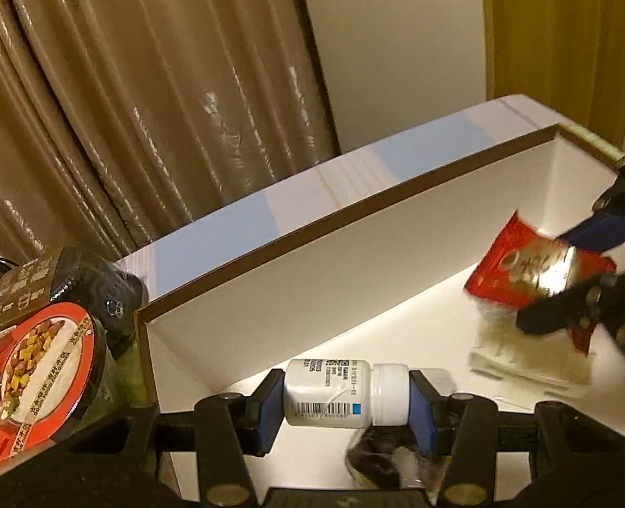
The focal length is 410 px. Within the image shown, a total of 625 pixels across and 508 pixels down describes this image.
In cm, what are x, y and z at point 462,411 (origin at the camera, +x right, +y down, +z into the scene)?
(3.9, 4.1, 9.6)

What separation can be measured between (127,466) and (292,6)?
129.1cm

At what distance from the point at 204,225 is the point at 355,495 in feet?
1.454

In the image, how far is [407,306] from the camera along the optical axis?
1.067 feet

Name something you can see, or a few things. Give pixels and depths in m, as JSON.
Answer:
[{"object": "dark tub", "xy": [56, 281], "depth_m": 0.324}, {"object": "red-lidded instant meal bowl", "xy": [24, 363], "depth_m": 0.258}, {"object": "white pill bottle", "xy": [345, 393], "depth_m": 0.136}, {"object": "open white box", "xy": [356, 227], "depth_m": 0.258}]

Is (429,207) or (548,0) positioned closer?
(429,207)

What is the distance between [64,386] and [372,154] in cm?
41.9

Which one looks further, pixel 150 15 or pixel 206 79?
pixel 206 79

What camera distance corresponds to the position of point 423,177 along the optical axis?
26.0 cm

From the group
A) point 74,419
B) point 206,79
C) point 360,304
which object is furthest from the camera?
point 206,79

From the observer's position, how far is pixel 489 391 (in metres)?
0.258

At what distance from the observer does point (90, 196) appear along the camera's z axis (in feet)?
3.923

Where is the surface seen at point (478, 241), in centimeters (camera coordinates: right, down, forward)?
(13.7, -1.1, 31.6)

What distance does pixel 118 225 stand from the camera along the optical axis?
4.321ft

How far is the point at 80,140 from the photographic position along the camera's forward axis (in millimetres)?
1094

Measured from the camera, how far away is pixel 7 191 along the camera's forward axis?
1.050 metres

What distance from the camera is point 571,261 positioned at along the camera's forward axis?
0.156 m

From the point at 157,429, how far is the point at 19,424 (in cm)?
23.5
